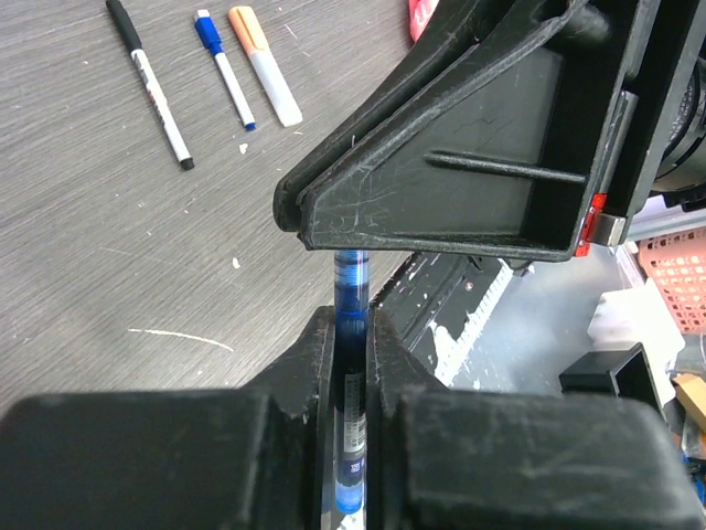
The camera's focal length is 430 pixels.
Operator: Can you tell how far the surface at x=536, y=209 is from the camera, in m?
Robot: 0.130
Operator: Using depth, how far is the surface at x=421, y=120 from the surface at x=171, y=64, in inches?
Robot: 13.5
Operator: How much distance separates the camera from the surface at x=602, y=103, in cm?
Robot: 11.4
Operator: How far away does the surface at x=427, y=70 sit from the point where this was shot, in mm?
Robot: 118
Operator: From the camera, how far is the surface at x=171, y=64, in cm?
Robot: 36.3
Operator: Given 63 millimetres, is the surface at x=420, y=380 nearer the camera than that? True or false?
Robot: false
